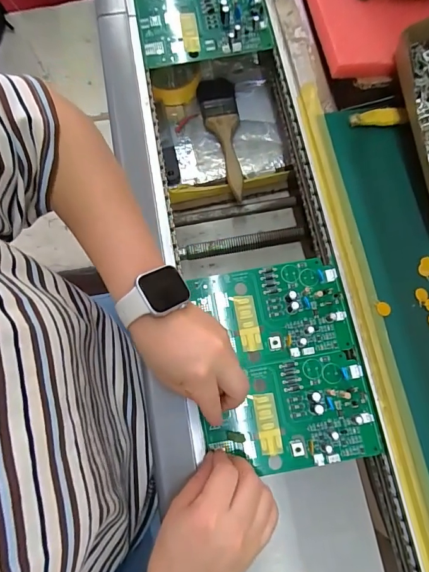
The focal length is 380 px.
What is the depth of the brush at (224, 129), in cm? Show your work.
Edges: (217, 77), (238, 202)
Real size across the view ≈ 17.2 cm
Size in the image = √((238 - 217)² + (202 - 77)²) = 127 px
Depth = focal length · real size / size in the image = 380 · 17.2 / 127 = 51.5 cm
